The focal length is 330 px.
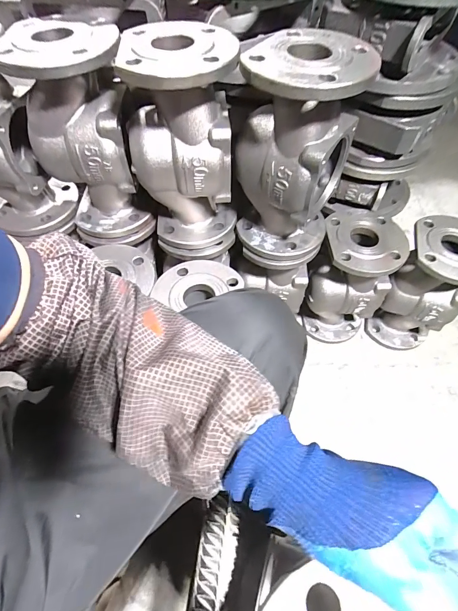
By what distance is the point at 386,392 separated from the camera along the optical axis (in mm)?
718

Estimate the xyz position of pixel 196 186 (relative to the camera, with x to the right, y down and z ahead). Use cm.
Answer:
(-4.8, -17.7, 48.5)

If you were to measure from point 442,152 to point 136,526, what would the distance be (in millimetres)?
1361

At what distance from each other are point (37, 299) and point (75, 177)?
1.230ft

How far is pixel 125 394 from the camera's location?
0.20m

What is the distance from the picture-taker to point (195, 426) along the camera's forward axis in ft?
0.68

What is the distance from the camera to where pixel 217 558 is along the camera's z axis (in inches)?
15.83

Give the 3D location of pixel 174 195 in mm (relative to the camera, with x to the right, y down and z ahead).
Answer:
(-86, -172, 511)

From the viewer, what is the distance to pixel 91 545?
0.972 feet

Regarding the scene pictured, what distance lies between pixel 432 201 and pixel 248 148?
34.85 inches

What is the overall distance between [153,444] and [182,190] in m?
0.38

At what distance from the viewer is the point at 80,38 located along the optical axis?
41.2 centimetres

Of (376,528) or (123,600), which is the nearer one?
(376,528)

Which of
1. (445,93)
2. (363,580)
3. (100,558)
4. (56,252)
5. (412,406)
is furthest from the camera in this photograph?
(412,406)

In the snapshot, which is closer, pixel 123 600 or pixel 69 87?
pixel 69 87

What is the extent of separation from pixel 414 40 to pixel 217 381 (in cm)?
49.8

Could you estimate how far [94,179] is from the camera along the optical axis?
0.51 metres

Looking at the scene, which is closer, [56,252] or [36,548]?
[56,252]

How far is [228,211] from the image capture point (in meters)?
0.60

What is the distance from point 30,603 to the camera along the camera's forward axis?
0.856ft

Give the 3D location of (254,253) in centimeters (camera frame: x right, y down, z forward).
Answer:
(4.5, -9.0, 56.2)

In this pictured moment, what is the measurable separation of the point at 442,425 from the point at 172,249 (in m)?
0.64

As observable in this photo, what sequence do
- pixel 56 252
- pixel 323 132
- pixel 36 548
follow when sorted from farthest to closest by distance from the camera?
pixel 323 132 > pixel 36 548 > pixel 56 252
